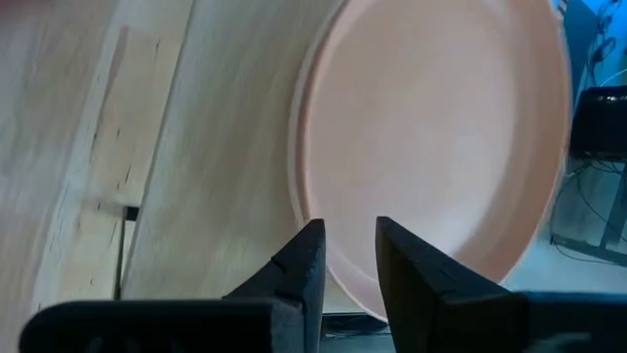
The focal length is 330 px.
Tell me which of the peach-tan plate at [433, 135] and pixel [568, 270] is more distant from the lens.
Pixel [568, 270].
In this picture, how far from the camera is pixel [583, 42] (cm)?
Around 209 centimetres.
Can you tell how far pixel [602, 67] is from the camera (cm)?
Around 227 centimetres.
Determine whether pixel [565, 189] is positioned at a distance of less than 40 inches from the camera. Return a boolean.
False
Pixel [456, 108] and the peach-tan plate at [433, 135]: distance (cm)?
Around 2 centimetres.
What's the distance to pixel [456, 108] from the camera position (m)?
Around 0.19 metres.
